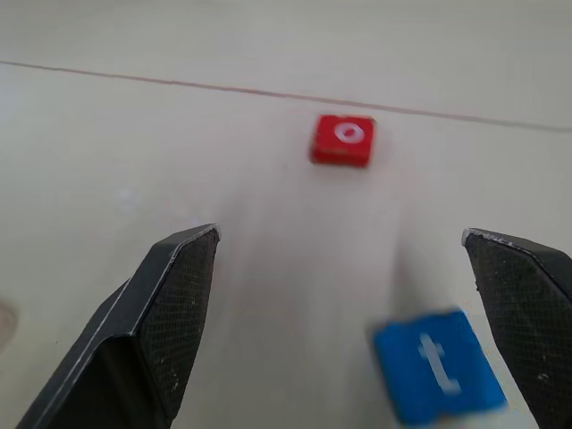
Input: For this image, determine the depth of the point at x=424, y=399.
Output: Roughly 9.9 cm.
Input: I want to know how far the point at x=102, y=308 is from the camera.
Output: Roughly 6.2 cm.
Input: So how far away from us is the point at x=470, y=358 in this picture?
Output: Roughly 10.4 cm.
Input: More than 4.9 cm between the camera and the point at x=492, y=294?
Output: Yes.
